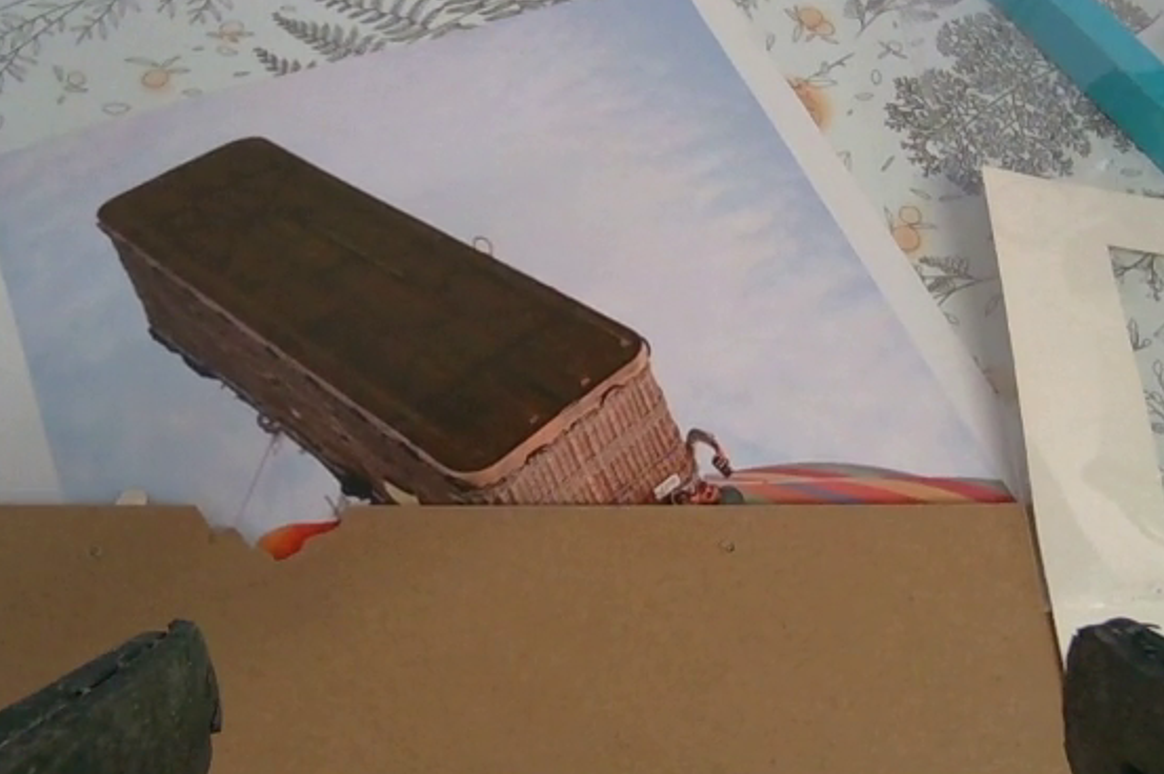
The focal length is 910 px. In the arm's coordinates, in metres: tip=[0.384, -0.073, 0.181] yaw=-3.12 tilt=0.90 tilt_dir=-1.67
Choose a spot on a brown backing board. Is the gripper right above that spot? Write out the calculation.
Brown backing board: pixel (565, 690)
Going straight down, the gripper lands at: (547, 748)
Error right in the image ~ 0.004 m
Error up in the image ~ 0.015 m
Image right, in the arm's axes = (cos(yaw), sin(yaw)) = (cos(-3.12), sin(-3.12)) = (-1.000, -0.022)
Image up, in the arm's axes = (-sin(yaw), cos(yaw)) = (0.022, -1.000)
Move = error right * image right + error up * image up = 0.004 * (-1.000, -0.022) + 0.015 * (0.022, -1.000) = (-0.004, -0.015) m
Goal = tip + move = (0.384, -0.073) + (-0.004, -0.015) = (0.380, -0.088) m
Length of the move = sqrt((-0.004)**2 + (-0.015)**2) = 0.016 m
Lined up (within 0.02 m)? 0.016 < 0.02, so yes
